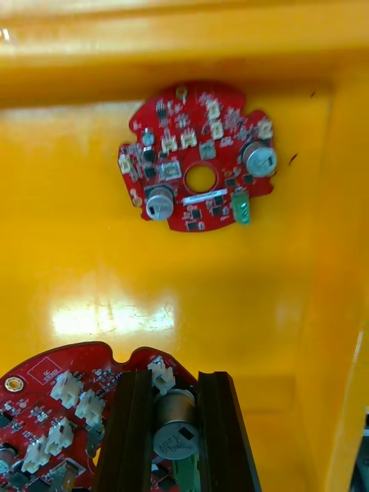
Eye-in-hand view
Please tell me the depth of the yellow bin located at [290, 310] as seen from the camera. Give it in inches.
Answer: The yellow bin located at [290, 310] appears at a camera distance of 9.0 in.
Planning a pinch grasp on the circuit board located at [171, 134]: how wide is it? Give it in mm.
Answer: The true width of the circuit board located at [171, 134] is 86 mm.
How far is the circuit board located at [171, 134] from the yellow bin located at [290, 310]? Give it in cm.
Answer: The estimated distance from the yellow bin located at [290, 310] to the circuit board located at [171, 134] is 15.6 cm.
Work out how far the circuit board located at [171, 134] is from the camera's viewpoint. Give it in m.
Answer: Relative to the camera, the circuit board located at [171, 134] sits at a depth of 0.170 m.
